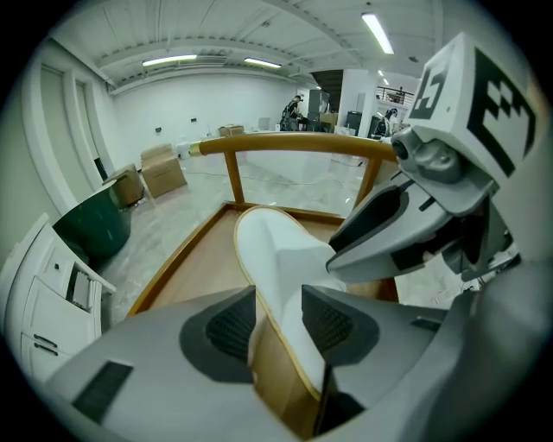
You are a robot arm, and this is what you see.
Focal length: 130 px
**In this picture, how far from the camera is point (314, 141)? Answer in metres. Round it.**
0.15 metres

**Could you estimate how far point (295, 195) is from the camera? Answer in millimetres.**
1597 millimetres

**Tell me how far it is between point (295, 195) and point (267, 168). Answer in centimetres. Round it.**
92 centimetres

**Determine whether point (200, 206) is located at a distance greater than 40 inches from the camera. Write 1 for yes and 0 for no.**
1

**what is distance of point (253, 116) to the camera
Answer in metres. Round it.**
3.85 metres

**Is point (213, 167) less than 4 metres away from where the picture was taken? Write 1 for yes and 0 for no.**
1

